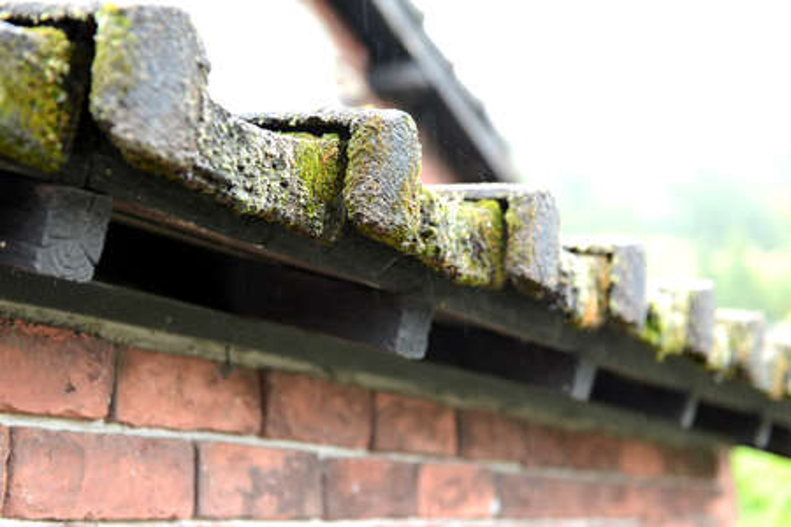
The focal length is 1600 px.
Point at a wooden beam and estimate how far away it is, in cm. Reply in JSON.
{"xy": [331, 306], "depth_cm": 173.9}
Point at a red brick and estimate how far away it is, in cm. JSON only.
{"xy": [187, 394], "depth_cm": 178.2}
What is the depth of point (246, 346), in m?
1.824
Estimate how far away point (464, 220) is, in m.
1.605
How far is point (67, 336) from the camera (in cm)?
164.2
